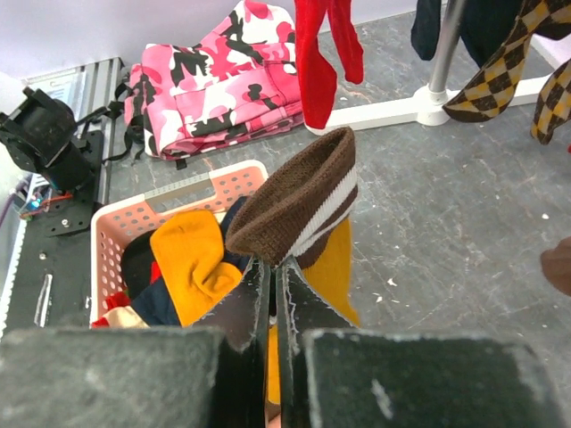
### How far is point [70, 229] from where the picture was taken in centimetres? No need to be exact. Write numbers in words.
fifty-three centimetres

### How far off is point [247, 68] from point [74, 102] in centimetres? No need to be exact. Write numbers in words.
thirty-four centimetres

### I need the actual distance from point [305, 287] to point [70, 229], not the on-screen one. Measure in centimetres. No need to be exact. Write numbers in words.
fifty-two centimetres

### does point [295, 275] sit further than 8 centimetres away from the lens
yes

### How far off is point [468, 226] from point [252, 20] in centimetres? No need to be exact. Write numbers in words.
fifty-one centimetres

